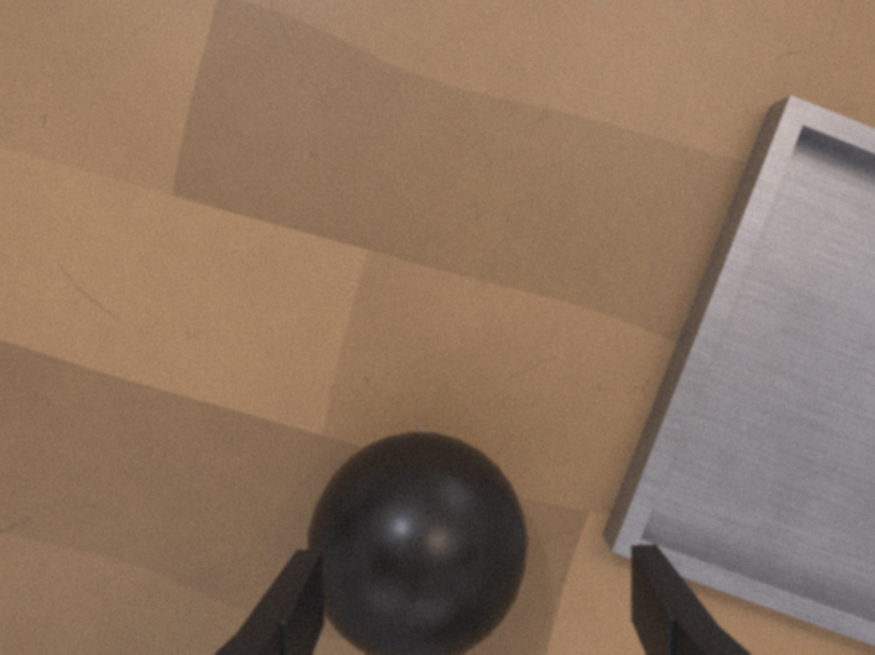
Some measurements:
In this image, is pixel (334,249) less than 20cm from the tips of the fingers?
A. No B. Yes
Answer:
B
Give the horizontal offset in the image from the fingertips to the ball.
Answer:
Left by 1.3cm.
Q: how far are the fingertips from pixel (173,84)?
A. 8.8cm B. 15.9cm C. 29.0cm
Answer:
B
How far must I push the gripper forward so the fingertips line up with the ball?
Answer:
1.5cm.
